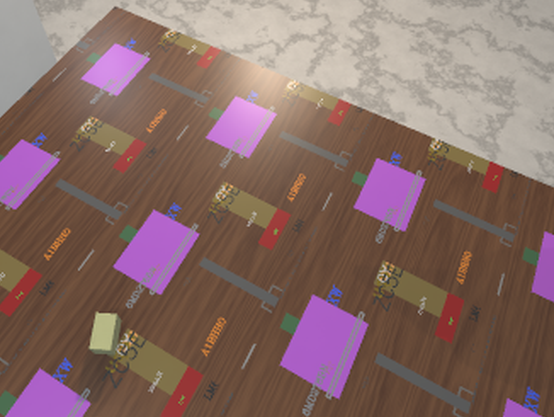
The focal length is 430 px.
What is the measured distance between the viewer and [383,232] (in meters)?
0.529

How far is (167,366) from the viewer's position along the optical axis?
42.1 cm

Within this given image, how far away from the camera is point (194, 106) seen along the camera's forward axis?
1.894ft

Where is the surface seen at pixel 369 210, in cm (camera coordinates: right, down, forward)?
(10.5, 0.2, 54.0)

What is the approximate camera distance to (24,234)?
0.458 m

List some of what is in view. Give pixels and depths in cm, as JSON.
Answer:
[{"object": "block", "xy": [106, 334], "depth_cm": 40.0}]

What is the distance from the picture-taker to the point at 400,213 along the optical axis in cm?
54.4

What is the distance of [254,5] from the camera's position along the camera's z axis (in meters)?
1.639

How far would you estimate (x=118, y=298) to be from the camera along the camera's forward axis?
443mm

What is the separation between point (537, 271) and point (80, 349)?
0.502 m

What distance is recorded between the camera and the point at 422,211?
1.803 feet

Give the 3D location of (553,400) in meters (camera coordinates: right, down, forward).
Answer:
(0.260, 0.185, 0.469)
